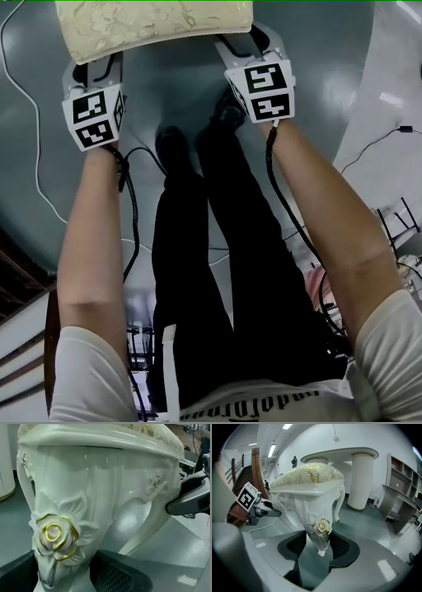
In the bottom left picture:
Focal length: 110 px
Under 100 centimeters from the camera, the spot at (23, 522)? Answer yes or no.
Yes.

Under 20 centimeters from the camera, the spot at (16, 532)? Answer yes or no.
No.

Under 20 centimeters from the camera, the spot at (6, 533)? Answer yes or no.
No.

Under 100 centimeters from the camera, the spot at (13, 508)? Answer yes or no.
Yes.

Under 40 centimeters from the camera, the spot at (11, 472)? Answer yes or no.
No.

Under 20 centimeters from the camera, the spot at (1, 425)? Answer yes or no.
No.

